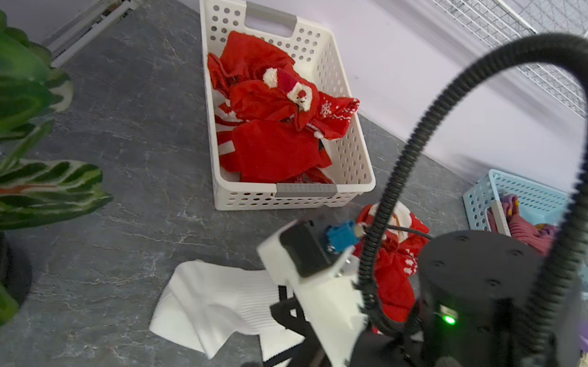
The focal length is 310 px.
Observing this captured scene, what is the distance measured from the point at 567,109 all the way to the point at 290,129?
19.15 inches

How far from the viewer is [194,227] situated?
1.310 ft

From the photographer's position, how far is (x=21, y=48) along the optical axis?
163mm

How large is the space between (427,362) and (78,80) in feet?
1.612

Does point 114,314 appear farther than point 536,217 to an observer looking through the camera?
No

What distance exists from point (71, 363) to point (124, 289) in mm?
69

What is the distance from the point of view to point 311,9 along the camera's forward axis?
52.7 cm

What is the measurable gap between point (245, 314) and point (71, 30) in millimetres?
422

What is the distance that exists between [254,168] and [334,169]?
0.153m

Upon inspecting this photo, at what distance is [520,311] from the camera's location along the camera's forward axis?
104 millimetres

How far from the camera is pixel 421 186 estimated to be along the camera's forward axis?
565 mm

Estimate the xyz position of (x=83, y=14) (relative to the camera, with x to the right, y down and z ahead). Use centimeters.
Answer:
(-28.5, -21.6, 49.6)

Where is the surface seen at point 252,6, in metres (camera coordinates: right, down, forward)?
(-0.057, -0.246, 0.493)

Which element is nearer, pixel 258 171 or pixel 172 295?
pixel 172 295

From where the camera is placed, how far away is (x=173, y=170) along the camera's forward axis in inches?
16.73

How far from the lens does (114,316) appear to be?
33.5cm

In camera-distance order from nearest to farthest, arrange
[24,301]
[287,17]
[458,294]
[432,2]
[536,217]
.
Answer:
[458,294], [24,301], [432,2], [287,17], [536,217]

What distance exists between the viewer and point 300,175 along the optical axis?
440 mm

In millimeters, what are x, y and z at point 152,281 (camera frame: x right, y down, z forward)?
(-149, 101, 358)

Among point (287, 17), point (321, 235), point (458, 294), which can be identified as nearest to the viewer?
point (458, 294)

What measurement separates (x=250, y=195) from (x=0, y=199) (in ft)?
0.759

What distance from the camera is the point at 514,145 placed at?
1.861 feet
